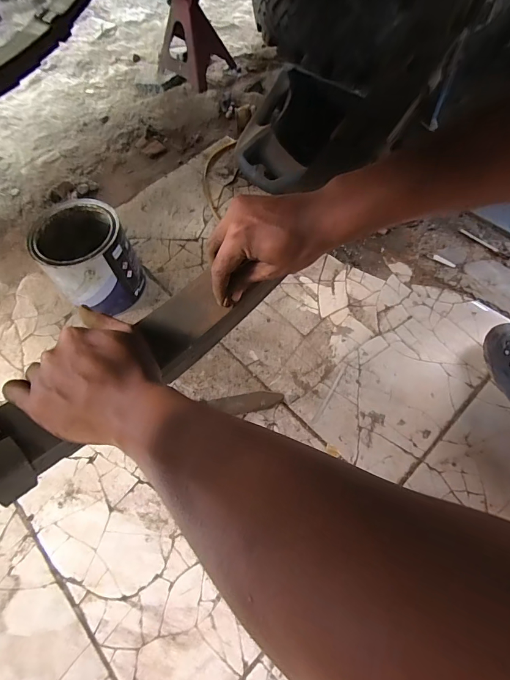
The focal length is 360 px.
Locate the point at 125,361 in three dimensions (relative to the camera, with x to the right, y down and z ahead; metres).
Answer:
(-0.107, 0.018, 0.297)

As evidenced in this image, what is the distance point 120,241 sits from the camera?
60.4cm

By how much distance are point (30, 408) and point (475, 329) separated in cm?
67.1

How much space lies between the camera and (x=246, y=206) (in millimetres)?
324

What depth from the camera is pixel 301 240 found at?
0.326 meters

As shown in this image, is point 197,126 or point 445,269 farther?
point 197,126

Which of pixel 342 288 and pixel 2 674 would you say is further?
pixel 342 288

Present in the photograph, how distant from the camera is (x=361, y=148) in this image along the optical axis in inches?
19.56

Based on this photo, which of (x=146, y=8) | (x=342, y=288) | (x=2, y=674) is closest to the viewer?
(x=2, y=674)

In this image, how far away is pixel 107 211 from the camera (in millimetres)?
607

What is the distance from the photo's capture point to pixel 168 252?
75.3 centimetres

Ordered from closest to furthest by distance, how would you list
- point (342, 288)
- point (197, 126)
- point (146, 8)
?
1. point (342, 288)
2. point (197, 126)
3. point (146, 8)

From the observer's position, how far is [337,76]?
0.991 m

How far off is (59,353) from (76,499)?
0.358 m

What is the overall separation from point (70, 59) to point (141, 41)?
0.244 m

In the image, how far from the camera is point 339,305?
2.258ft

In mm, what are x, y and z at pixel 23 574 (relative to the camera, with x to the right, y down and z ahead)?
(-316, 320, 492)

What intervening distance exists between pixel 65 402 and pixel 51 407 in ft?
0.035

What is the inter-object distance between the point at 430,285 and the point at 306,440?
0.392 m

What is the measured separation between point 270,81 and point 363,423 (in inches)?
38.23

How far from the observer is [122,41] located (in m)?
1.185

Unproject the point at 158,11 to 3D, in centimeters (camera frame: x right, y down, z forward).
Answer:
(-34.3, -116.9, 128.4)

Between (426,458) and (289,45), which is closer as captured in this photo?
(426,458)
